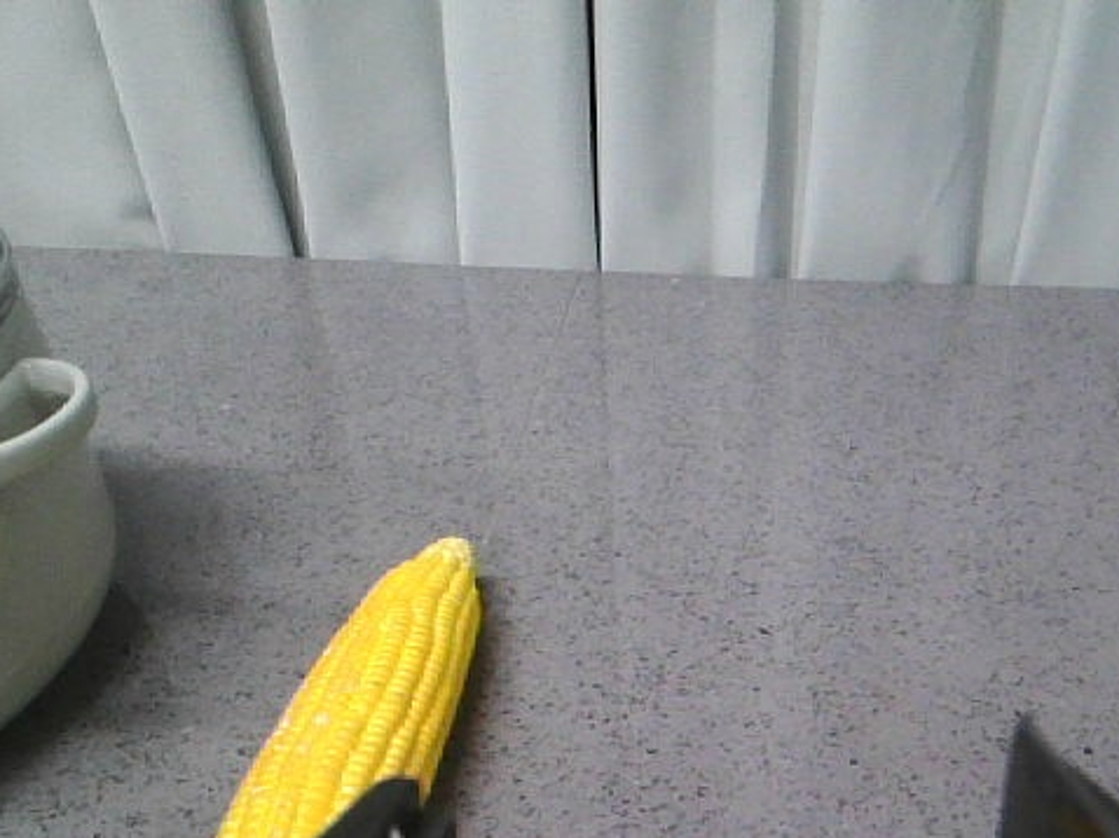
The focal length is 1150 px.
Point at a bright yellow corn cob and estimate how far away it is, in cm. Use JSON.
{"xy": [368, 719], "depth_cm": 35.1}
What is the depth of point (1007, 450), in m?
0.576
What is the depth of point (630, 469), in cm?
55.5
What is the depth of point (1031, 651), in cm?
45.0
